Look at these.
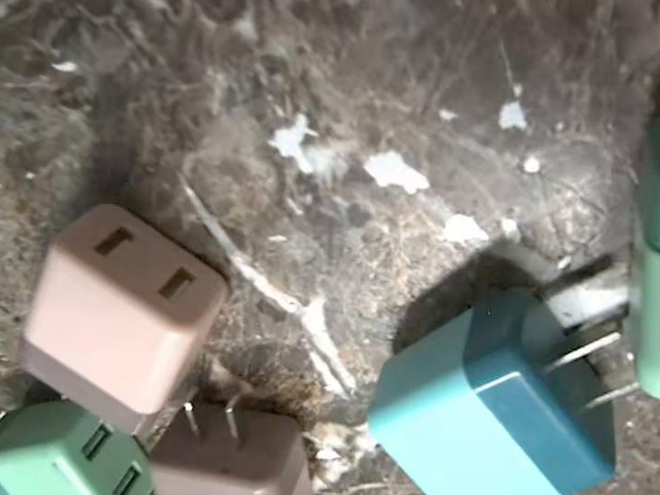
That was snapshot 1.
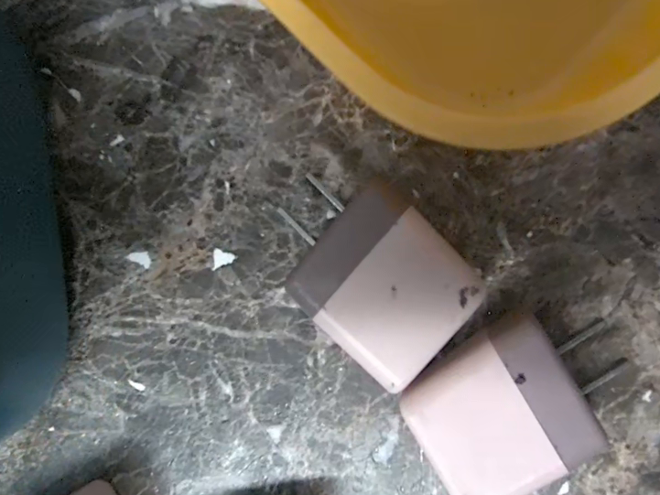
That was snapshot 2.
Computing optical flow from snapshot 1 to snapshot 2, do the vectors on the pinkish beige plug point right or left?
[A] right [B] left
A
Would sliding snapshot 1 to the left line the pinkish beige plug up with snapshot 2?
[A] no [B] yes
A
